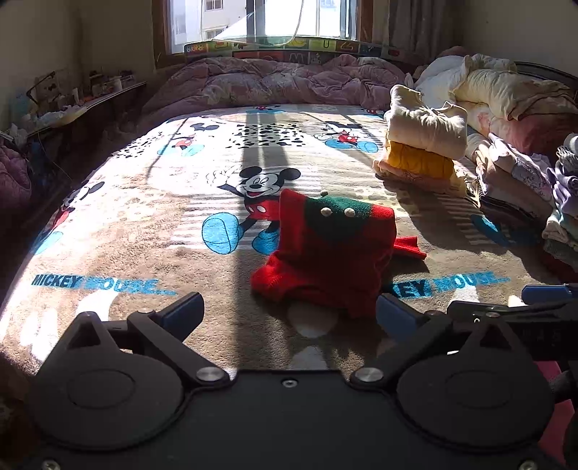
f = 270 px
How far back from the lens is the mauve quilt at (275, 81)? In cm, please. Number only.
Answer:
142.3
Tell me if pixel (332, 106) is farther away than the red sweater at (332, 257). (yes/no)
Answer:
yes
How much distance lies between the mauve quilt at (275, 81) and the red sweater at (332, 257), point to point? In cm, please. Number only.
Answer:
140.3
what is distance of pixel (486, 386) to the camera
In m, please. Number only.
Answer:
0.046
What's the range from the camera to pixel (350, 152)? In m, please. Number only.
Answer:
0.822
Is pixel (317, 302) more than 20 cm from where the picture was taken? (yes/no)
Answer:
yes
